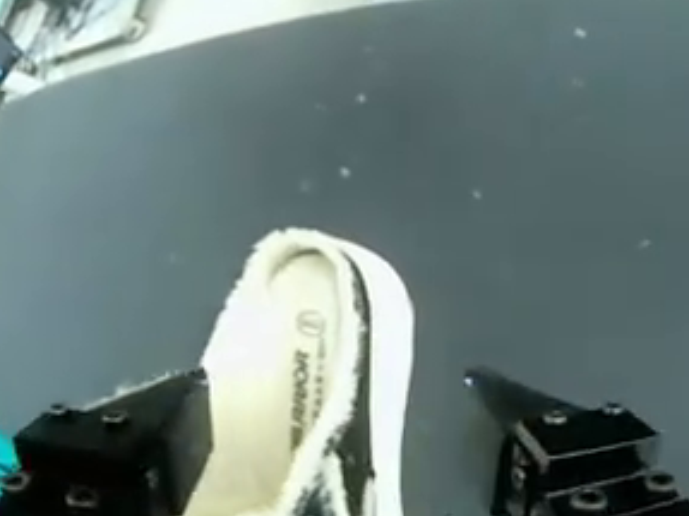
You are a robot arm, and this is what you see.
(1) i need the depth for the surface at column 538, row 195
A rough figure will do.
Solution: 22 centimeters
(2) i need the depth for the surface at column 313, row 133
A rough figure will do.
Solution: 28 centimeters
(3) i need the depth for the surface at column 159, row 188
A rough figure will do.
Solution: 34 centimeters
